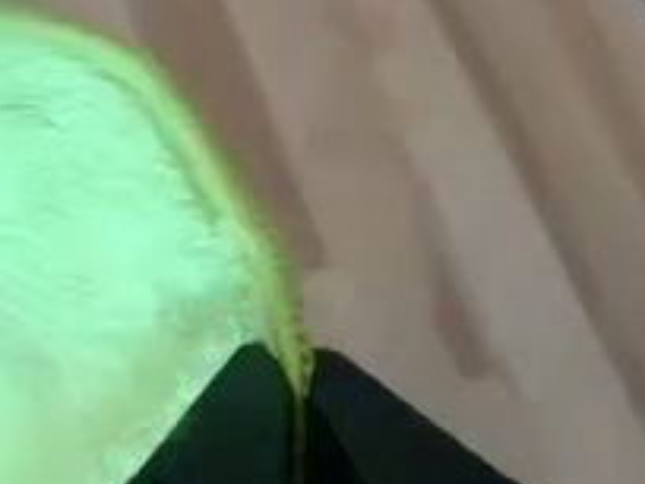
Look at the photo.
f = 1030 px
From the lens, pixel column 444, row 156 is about 17.5 in away.
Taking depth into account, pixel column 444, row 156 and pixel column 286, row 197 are 2.8 in apart.
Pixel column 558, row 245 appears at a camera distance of 16.9 in.
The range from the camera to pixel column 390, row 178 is 17.3 in.
